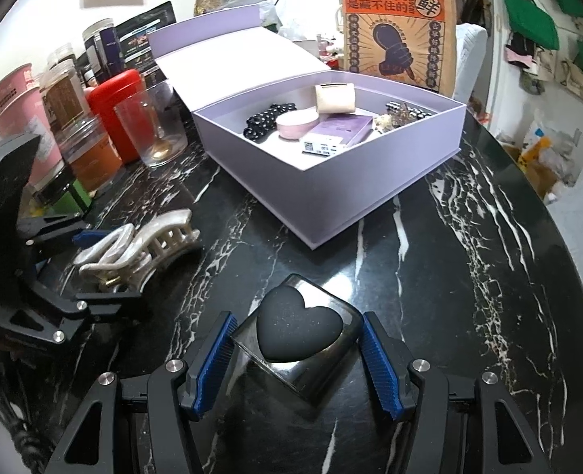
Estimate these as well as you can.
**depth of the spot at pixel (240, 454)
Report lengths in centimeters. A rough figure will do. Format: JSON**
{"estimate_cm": 8}

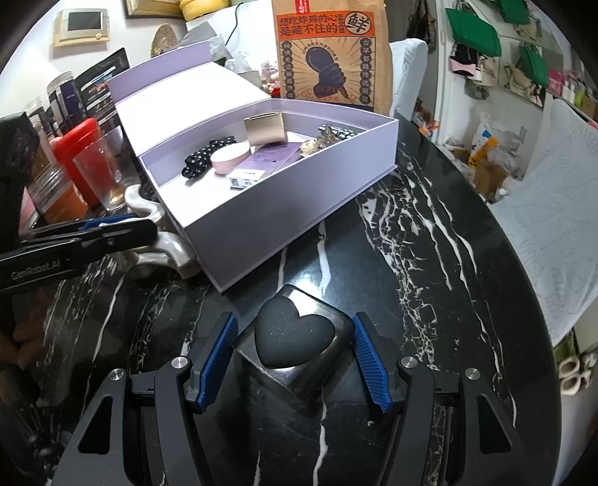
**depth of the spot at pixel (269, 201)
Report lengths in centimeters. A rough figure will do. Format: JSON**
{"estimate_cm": 14}

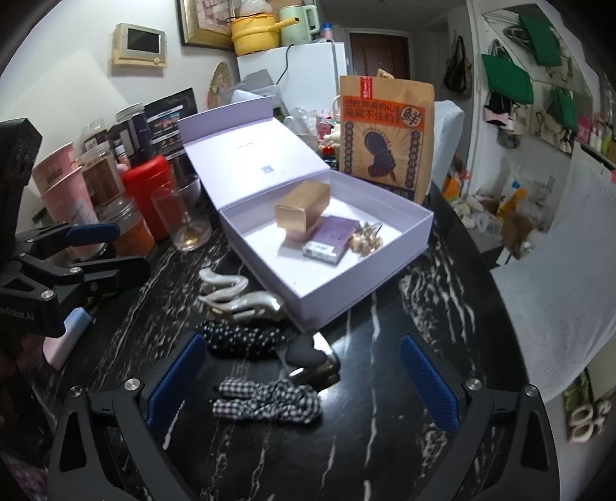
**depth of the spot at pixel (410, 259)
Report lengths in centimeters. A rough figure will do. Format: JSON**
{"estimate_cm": 29}

